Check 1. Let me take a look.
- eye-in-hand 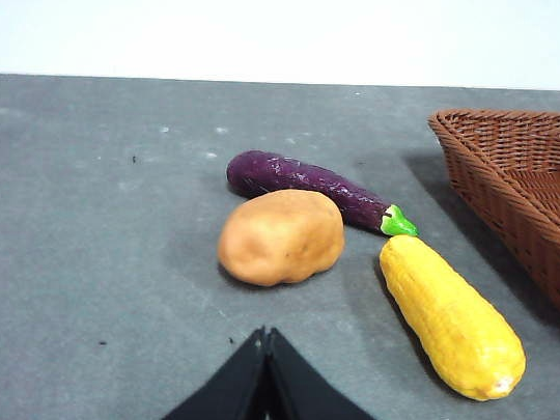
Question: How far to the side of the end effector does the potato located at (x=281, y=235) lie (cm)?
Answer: right by 1

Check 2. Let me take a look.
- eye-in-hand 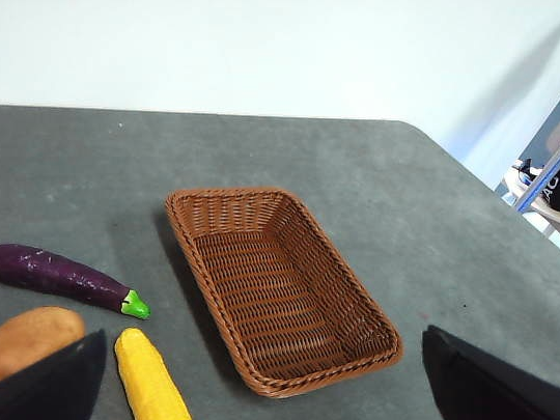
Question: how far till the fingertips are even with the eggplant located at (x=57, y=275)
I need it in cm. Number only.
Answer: 32

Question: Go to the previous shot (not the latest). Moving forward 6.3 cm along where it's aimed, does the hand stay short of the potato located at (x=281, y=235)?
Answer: Yes.

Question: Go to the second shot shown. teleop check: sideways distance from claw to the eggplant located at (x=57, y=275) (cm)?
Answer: left by 21

